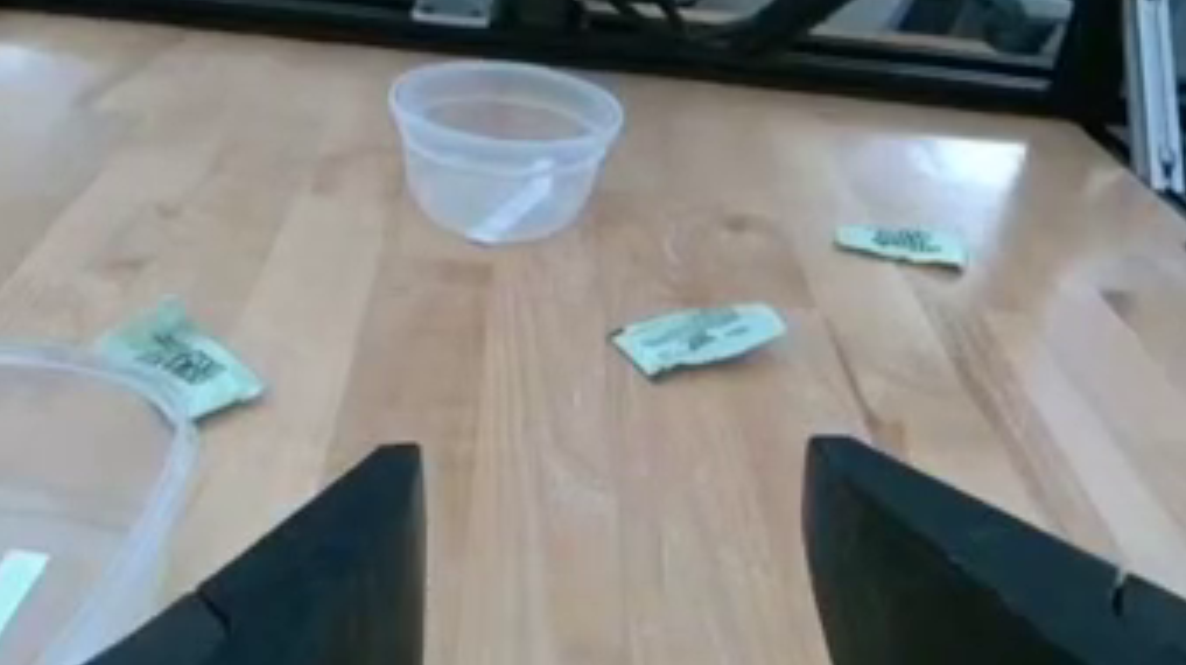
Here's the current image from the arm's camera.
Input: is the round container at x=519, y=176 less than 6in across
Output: Yes
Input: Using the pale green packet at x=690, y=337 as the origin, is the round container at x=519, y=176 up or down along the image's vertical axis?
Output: up
